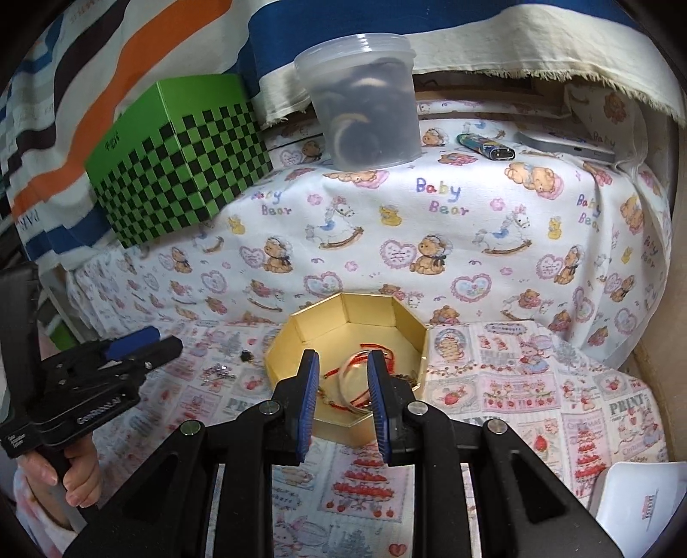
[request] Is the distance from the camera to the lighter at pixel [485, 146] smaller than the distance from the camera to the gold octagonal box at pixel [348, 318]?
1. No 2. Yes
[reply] 2.
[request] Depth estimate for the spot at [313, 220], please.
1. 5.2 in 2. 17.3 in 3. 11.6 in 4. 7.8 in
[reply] 4.
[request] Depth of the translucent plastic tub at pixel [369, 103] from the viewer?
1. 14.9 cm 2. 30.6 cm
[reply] 1.
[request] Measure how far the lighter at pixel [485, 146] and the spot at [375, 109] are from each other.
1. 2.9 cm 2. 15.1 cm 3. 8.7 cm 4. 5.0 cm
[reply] 3.
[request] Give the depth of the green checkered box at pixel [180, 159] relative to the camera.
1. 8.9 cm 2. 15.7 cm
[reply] 2.
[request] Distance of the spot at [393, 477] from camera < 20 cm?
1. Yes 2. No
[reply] 1.
